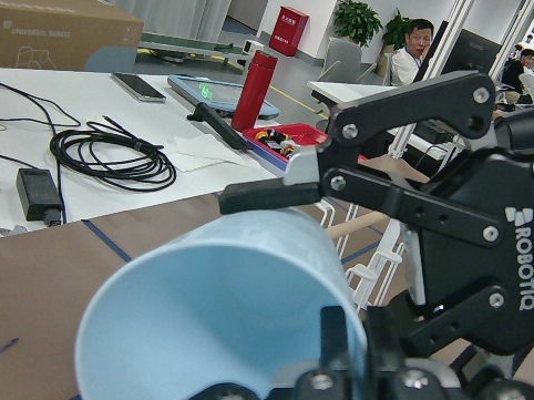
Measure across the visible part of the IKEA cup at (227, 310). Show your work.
Physical size ~ 8.1 cm
Edges: (79, 327), (349, 297)
Apparent size = sqrt((349 - 79)**2 + (327 - 297)**2) = 272 px
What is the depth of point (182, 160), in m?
1.10
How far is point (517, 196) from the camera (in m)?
0.19
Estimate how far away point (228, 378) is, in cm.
19.3
